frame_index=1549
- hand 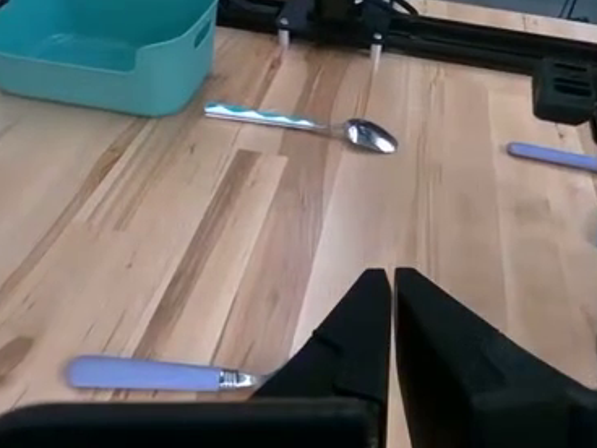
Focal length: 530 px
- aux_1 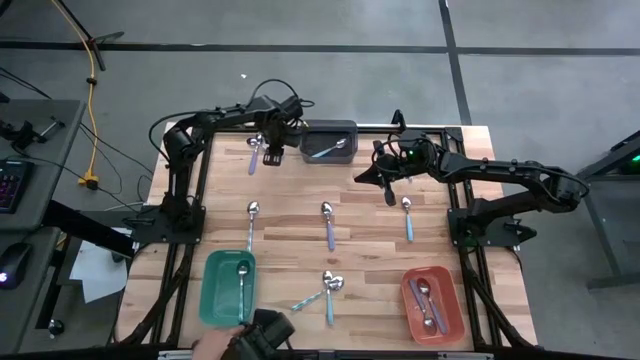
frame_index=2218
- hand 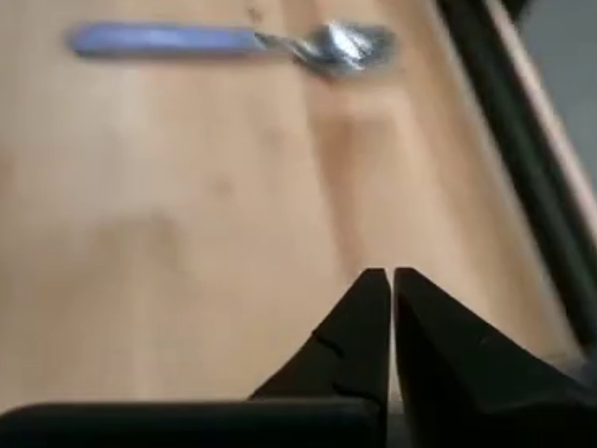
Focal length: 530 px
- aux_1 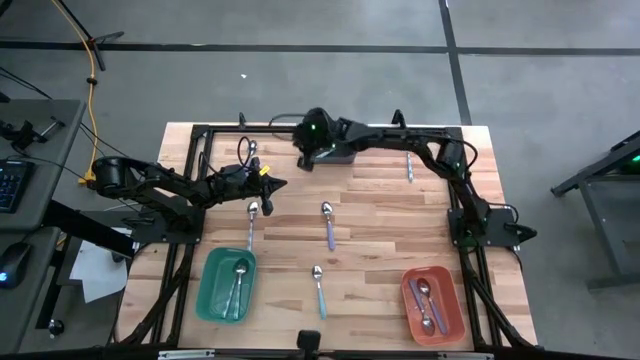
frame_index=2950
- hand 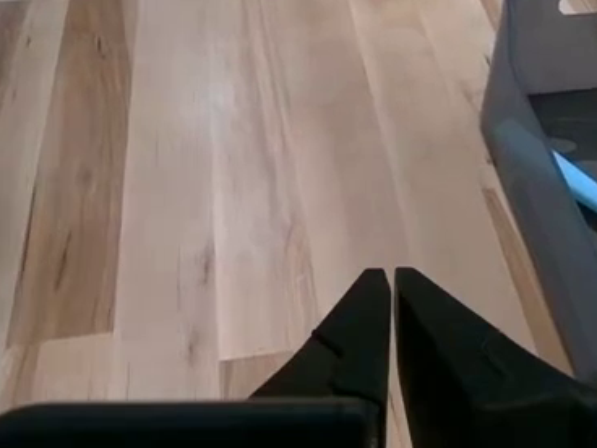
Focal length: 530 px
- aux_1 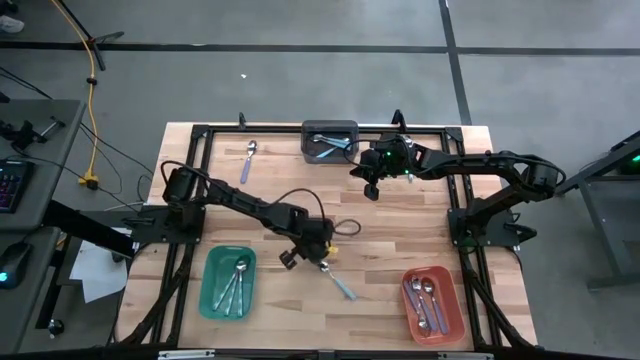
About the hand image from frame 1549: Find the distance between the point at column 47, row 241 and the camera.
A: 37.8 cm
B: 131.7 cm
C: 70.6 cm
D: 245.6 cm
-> A
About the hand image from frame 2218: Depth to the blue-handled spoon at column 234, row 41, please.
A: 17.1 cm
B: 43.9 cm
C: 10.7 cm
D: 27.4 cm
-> D
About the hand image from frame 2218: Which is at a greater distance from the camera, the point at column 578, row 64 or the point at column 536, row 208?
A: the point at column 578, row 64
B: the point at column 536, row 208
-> A
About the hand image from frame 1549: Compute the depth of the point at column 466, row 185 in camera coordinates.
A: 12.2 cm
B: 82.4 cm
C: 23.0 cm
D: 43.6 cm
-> D
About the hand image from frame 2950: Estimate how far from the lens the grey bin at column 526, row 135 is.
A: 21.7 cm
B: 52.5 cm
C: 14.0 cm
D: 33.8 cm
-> A
